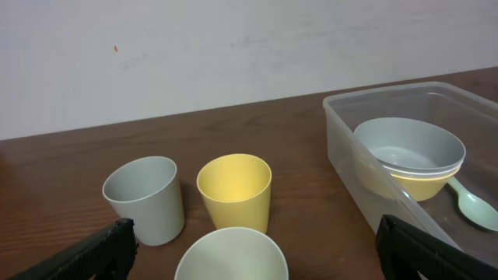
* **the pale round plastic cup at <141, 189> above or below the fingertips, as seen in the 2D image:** above
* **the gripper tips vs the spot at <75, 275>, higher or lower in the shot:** higher
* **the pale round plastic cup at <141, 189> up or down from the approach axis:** down
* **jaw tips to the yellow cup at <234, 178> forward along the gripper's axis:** 18 cm
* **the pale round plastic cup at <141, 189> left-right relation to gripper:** left
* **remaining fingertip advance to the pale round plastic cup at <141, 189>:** 18 cm
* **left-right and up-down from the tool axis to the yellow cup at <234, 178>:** left: 2 cm, down: 10 cm
